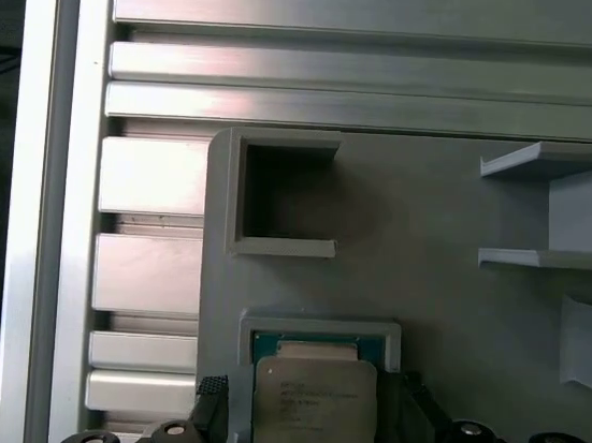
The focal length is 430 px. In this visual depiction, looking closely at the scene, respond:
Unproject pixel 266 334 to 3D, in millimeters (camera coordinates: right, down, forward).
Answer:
(-10, 41, 154)

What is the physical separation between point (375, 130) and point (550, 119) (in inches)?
2.86

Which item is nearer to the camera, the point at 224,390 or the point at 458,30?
the point at 224,390

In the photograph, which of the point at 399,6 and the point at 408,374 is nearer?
the point at 408,374

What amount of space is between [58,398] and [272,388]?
9.1cm

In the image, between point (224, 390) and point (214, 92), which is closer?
point (224, 390)

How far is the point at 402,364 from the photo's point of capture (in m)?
0.165

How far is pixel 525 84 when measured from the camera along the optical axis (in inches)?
6.97

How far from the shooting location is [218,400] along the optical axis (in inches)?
5.13

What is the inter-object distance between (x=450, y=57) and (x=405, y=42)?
0.020 metres

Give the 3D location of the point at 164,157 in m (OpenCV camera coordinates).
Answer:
(-0.054, -0.026, 0.173)

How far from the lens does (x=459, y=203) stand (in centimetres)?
16.7

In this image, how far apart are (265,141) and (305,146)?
12 mm

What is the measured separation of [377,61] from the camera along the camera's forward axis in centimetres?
17.6

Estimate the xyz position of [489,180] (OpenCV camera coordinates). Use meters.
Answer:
(0.076, -0.016, 0.168)

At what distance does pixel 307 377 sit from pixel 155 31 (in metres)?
0.152

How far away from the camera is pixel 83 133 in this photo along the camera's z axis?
17.3 cm

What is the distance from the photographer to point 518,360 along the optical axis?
6.53 inches

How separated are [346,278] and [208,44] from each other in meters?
0.112

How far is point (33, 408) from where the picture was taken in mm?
170

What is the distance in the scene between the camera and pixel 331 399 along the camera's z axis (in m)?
0.149
